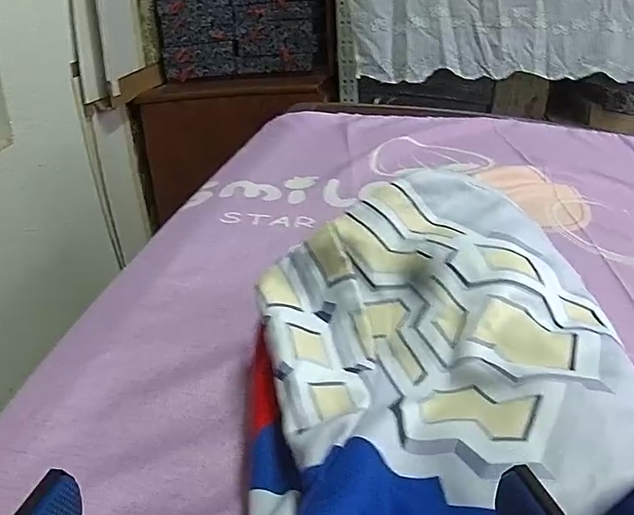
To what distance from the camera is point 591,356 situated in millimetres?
174

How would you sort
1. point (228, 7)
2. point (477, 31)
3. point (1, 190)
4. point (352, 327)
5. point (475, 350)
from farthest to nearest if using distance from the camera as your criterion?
1. point (228, 7)
2. point (477, 31)
3. point (1, 190)
4. point (352, 327)
5. point (475, 350)

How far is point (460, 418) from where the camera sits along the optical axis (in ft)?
0.541

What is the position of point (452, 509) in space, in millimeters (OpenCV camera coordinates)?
(41, 74, 136)

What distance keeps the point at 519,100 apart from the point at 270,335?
1.378 meters

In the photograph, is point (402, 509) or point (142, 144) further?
point (142, 144)

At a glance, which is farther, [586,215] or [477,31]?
[477,31]

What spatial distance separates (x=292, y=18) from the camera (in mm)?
1442

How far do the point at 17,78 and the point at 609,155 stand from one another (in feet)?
4.089

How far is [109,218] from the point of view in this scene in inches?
58.49

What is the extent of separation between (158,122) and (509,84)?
105.0cm

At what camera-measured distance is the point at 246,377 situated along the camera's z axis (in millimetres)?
277

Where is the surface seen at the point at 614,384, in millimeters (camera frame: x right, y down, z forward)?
(104, 41, 154)

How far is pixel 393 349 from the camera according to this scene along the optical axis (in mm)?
215

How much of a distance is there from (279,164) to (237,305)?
11.56 inches

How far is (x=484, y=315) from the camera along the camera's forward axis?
0.654 feet

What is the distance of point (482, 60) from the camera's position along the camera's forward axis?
1233mm

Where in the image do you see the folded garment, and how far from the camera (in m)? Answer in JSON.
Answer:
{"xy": [448, 378], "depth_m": 0.192}
